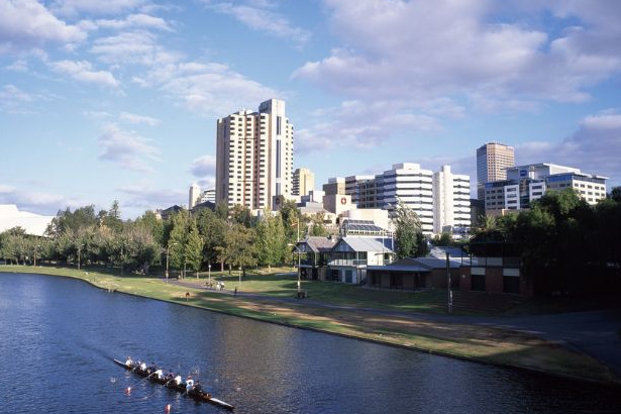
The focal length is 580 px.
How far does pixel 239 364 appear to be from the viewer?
5438 cm

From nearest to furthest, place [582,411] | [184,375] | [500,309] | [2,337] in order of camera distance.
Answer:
[582,411]
[184,375]
[2,337]
[500,309]

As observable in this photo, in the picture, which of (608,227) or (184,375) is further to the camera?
(608,227)

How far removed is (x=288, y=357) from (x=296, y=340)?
9029 mm

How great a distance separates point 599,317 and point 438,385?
3380 cm

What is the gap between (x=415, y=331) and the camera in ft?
219

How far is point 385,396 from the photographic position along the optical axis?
143 feet

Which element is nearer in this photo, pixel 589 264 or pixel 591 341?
pixel 591 341

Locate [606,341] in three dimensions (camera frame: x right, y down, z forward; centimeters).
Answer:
(2838, 1295, 5729)

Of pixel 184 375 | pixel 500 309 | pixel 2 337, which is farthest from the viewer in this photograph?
pixel 500 309

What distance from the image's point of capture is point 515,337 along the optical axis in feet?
200

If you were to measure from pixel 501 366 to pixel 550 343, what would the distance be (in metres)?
8.15

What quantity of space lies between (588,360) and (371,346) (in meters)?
20.7

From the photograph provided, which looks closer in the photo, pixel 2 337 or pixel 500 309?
pixel 2 337

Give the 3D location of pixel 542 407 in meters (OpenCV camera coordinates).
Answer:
(15.96, 13.80, 41.06)

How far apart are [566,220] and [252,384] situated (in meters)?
52.5

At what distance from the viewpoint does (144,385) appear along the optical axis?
47.2 metres

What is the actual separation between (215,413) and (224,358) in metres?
16.8

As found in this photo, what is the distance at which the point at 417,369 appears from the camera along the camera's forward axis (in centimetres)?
5177

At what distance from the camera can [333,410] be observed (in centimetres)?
4027

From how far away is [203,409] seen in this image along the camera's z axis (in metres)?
41.0

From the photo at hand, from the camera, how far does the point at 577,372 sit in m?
48.4

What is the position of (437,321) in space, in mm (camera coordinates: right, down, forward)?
(15648, 14149, 72903)
